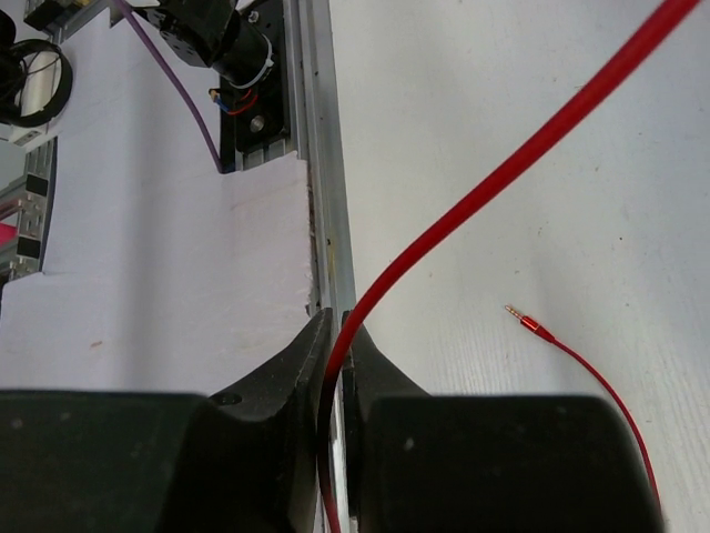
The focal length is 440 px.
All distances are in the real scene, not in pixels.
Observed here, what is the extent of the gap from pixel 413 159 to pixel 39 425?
368mm

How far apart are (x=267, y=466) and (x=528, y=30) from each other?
15.63 inches

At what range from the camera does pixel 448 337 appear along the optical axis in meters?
0.328

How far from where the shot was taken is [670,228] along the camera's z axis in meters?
0.272

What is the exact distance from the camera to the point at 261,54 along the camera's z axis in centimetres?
46.2

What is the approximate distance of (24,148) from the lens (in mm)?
773

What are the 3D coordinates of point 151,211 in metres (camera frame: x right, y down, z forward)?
(-0.261, -0.079, 0.553)

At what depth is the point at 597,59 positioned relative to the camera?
31.5 cm

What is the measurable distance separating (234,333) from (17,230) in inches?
20.15

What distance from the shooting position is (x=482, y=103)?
354mm

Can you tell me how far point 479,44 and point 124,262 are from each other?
0.484 m

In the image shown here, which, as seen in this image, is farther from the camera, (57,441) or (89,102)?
(89,102)

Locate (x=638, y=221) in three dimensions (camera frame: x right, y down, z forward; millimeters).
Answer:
(185, -34, 281)

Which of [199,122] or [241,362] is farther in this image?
[199,122]

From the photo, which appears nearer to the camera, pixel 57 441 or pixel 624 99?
pixel 57 441

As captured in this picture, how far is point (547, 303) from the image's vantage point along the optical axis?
299 mm

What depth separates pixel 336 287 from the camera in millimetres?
389
